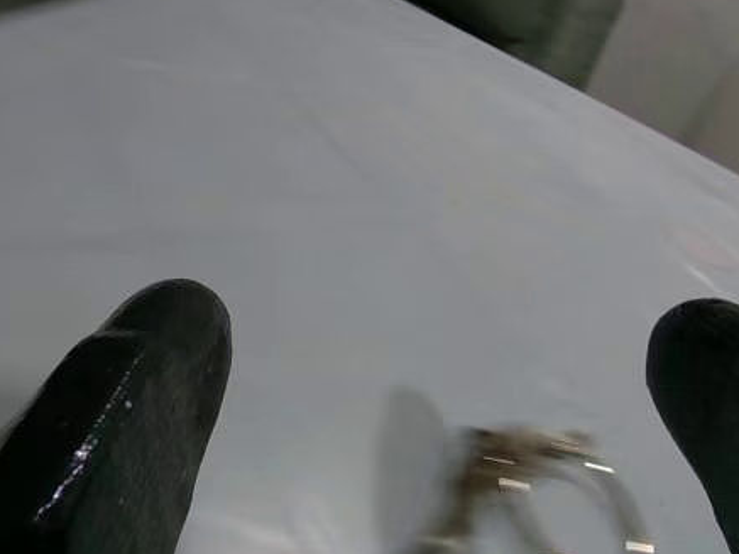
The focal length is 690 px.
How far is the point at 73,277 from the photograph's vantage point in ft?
0.533

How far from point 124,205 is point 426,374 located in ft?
0.324

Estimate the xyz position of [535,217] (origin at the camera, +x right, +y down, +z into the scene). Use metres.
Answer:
(0.087, -0.031, 0.352)

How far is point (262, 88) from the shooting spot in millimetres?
329

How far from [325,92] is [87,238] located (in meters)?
0.216

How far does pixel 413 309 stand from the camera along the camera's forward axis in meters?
0.218

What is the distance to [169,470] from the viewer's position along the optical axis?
0.259 feet

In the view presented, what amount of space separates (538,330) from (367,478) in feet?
0.379

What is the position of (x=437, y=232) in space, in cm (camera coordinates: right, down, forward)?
(2.8, -1.8, 27.9)

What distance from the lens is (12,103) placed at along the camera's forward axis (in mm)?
216

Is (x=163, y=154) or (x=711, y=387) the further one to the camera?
(x=163, y=154)

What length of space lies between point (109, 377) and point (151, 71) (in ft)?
0.811

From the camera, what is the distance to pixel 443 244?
273mm

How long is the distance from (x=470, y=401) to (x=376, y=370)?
0.093 ft

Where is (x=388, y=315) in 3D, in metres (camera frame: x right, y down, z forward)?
(0.006, 0.012, 0.209)

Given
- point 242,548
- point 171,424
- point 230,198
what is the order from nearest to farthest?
1. point 171,424
2. point 242,548
3. point 230,198

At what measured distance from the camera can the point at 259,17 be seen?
0.433 m

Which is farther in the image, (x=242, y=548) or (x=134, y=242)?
(x=134, y=242)

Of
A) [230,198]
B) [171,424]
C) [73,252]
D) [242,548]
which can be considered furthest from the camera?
[230,198]

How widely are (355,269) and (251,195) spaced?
4.6 centimetres

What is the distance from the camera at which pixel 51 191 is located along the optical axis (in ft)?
0.612

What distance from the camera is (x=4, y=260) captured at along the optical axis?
0.157 m
